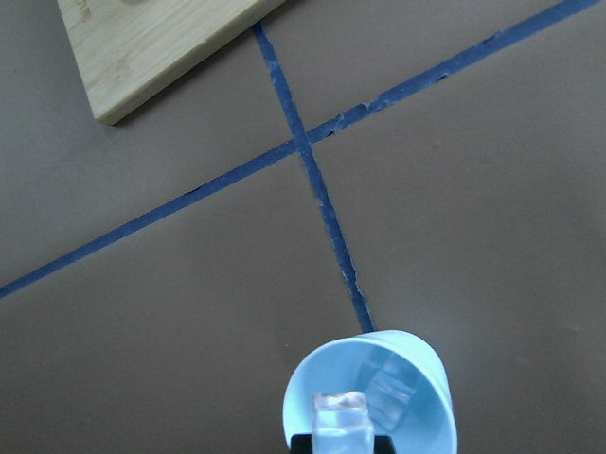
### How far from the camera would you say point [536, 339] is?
240 mm

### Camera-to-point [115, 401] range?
356 mm

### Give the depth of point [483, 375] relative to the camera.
249 mm

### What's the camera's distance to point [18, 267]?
409 mm

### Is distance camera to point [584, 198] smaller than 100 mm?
no

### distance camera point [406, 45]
275 mm

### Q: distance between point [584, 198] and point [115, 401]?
364 mm

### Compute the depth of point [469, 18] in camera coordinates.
261 mm

